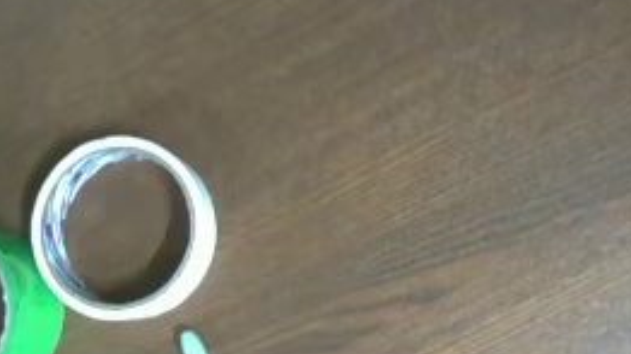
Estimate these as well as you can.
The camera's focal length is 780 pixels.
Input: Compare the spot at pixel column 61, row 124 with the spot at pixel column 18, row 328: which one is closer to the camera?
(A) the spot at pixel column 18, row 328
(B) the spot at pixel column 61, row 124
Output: A
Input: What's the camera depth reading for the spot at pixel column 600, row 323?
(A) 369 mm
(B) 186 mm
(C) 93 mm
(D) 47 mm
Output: A
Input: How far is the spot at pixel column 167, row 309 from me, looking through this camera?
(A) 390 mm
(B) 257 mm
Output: A
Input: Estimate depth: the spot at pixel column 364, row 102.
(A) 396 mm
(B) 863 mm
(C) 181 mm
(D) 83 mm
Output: A
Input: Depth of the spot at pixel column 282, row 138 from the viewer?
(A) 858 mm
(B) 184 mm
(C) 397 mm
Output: C
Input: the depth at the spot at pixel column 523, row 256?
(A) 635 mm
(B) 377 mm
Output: B
